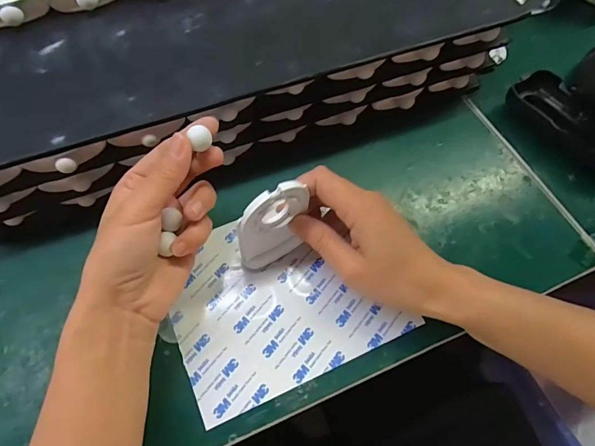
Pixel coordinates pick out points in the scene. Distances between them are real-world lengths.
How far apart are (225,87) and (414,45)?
154mm

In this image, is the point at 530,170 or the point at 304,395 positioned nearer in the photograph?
the point at 304,395

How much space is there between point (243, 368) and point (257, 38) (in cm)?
25.3

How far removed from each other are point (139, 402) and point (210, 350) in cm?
6.3

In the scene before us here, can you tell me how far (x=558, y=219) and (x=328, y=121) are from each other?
0.214m

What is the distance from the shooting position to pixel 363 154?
1.251 feet

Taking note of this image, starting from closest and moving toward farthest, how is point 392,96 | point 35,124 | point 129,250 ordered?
point 129,250 < point 35,124 < point 392,96

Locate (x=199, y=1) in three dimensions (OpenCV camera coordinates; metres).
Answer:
(-0.085, -0.190, 0.324)

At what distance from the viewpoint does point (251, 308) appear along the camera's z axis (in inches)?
11.88

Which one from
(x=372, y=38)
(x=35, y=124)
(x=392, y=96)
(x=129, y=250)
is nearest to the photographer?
(x=129, y=250)

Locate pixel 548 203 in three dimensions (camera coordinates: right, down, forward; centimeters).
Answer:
(21.6, -1.8, 36.5)

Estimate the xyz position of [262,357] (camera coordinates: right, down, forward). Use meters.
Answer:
(-0.026, 0.097, 0.287)

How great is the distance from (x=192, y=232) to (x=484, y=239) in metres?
0.240

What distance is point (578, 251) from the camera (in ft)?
1.136

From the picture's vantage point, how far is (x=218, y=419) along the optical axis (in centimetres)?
26.7

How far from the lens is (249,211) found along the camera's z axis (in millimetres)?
250

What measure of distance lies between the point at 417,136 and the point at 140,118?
254 millimetres

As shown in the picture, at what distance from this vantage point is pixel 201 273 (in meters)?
0.310

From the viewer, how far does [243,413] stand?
0.271 m

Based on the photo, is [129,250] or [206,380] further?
[206,380]

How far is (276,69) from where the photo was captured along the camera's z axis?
0.297 metres

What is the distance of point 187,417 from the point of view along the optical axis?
26.6cm

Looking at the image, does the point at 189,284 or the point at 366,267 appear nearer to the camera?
the point at 366,267
